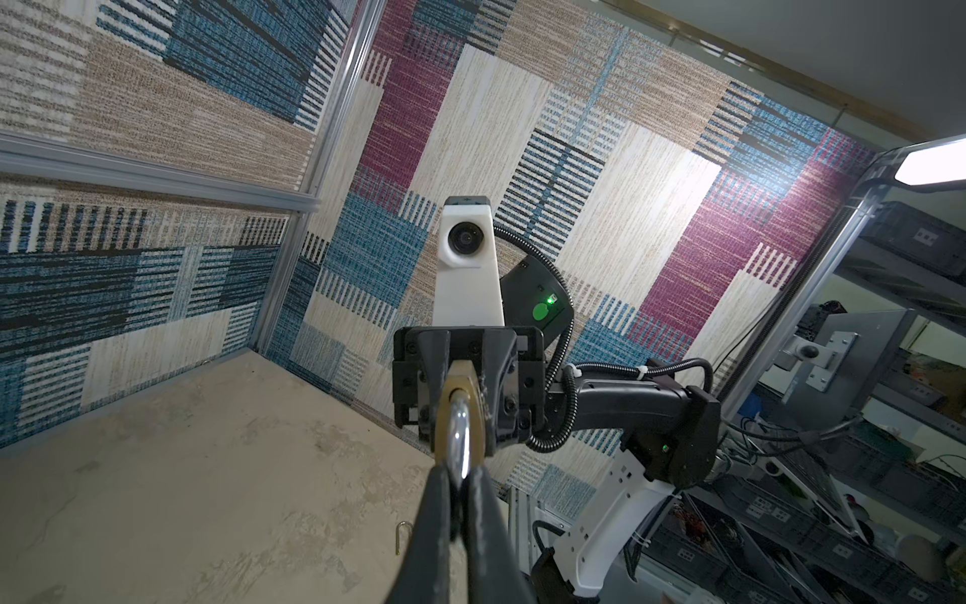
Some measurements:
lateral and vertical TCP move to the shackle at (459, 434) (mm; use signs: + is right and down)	(-1, -15)
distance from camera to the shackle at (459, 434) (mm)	90
